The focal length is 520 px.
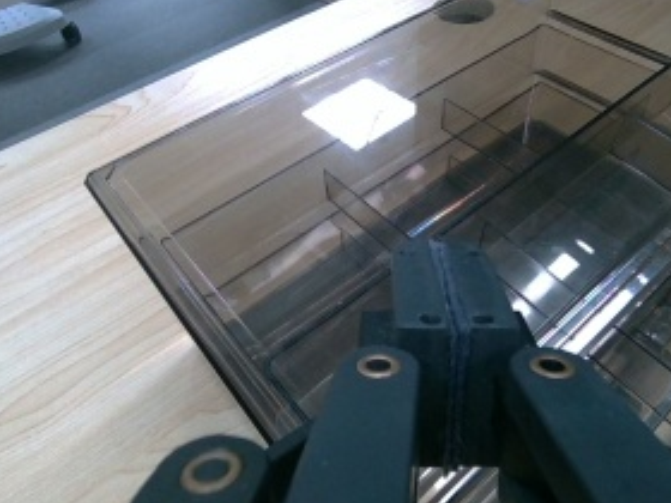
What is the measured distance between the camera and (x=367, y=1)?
0.424 m

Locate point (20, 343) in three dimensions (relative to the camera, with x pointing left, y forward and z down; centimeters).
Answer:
(14.1, 24.6, 4.2)

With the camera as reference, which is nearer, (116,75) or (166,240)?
(166,240)

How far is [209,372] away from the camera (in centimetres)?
22.5

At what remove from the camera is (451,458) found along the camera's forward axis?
8.1cm

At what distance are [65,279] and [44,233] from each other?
38 millimetres

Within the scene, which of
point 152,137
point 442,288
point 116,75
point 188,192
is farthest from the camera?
point 116,75

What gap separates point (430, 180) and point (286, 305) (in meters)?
0.099

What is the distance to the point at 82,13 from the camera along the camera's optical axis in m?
1.696

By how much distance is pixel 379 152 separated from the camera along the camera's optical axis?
23.4 cm

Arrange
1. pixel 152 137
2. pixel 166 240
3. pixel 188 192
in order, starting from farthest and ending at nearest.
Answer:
pixel 152 137 > pixel 188 192 > pixel 166 240

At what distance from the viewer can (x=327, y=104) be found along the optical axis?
0.198 metres

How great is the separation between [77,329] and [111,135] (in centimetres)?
14.4

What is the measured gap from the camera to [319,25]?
40.6 centimetres

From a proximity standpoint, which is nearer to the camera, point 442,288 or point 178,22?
point 442,288

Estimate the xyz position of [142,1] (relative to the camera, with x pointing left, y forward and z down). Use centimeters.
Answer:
(61.0, 171.4, -79.9)

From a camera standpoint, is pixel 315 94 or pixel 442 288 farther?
pixel 315 94

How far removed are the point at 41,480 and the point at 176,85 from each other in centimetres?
26.0

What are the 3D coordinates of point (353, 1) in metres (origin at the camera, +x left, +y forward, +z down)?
(-0.016, 0.426, -0.205)

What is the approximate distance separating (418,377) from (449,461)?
0.022 metres

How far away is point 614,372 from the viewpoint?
0.669 ft

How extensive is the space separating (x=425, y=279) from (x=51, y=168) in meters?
0.298

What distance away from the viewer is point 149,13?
166.5 cm
